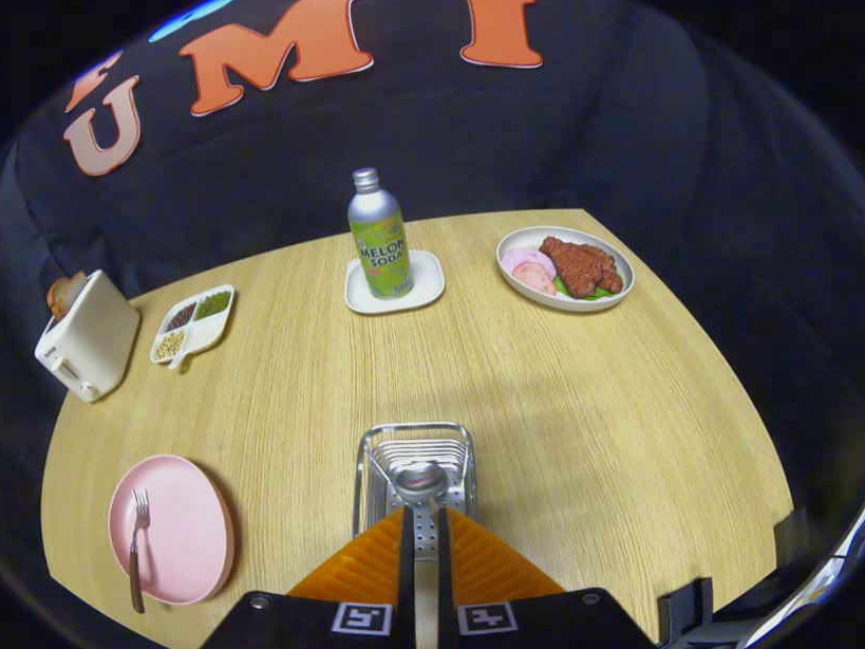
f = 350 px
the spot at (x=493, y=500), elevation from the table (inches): 0.0
